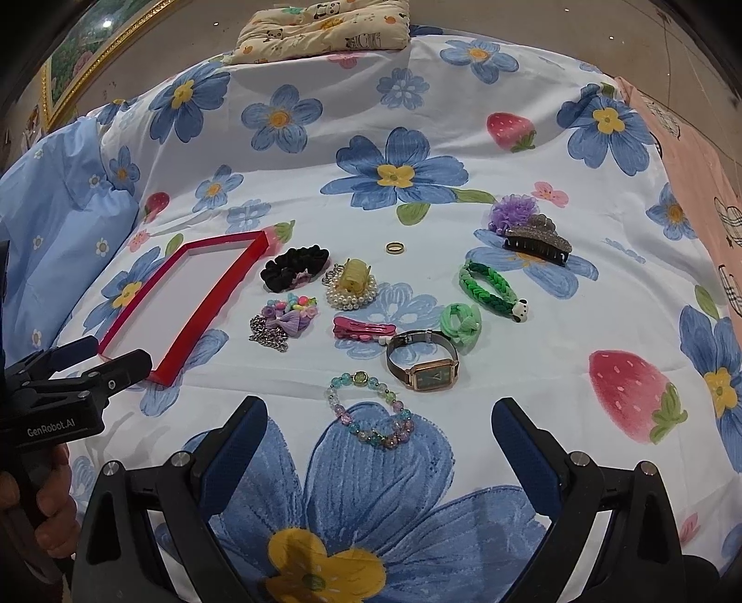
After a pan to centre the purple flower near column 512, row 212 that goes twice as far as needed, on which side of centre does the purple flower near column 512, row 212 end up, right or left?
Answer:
left
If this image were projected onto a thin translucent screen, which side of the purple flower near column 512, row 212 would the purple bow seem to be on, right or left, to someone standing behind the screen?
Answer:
right
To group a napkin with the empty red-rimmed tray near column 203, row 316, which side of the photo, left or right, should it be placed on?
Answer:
left
